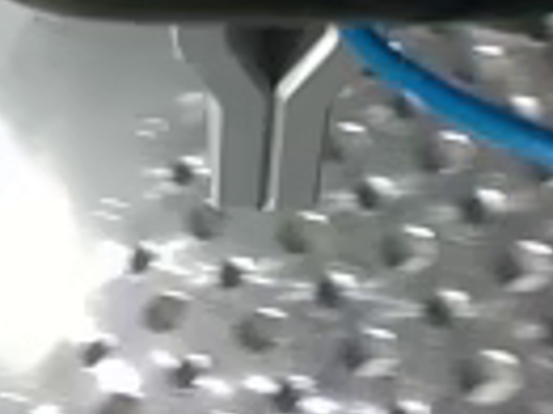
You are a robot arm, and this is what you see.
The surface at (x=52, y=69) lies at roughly 280 mm from the camera.
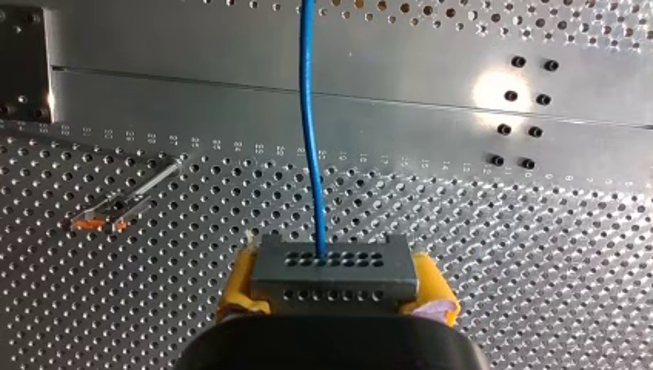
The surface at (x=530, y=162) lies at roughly 442 mm from the camera.
